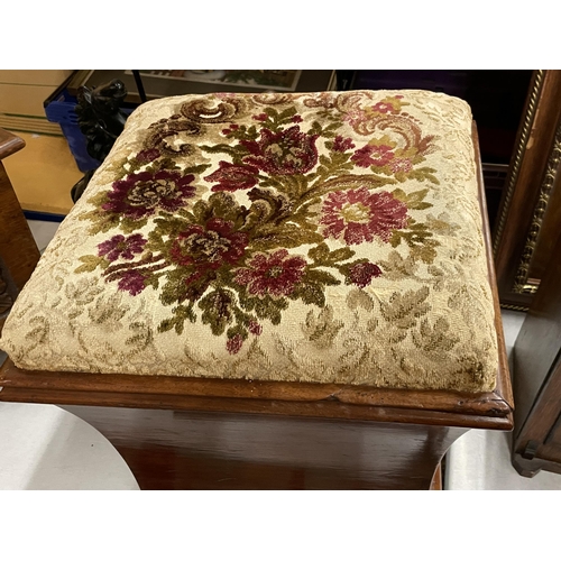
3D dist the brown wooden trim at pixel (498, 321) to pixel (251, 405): 30.6 cm
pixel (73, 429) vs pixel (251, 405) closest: pixel (251, 405)
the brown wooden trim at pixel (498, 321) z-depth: 104.0 cm
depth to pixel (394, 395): 97.6 cm
